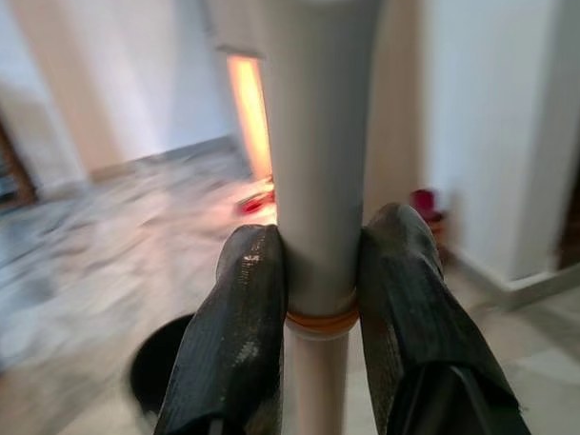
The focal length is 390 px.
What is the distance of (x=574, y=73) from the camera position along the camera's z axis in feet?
2.769

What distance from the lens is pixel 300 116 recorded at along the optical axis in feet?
0.234

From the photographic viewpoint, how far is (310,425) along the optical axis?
130 mm

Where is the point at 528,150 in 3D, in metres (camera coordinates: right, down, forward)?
(0.556, -0.156, 0.897)

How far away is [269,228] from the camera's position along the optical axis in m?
0.093

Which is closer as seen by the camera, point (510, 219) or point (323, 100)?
point (323, 100)

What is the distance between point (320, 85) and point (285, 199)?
0.086ft

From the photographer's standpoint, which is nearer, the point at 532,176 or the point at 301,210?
the point at 301,210

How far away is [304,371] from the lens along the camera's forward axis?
114 millimetres

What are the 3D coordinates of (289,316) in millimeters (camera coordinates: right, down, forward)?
(0, 26, 100)

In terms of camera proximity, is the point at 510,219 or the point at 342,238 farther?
the point at 510,219

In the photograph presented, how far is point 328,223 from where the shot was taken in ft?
0.272

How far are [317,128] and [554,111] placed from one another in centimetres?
101.1

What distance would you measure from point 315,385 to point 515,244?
1065 millimetres

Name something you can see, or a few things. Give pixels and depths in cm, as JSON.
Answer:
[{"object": "broom handle", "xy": [317, 134], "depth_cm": 7.3}]

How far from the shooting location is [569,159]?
928 mm

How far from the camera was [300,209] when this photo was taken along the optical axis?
0.083 meters
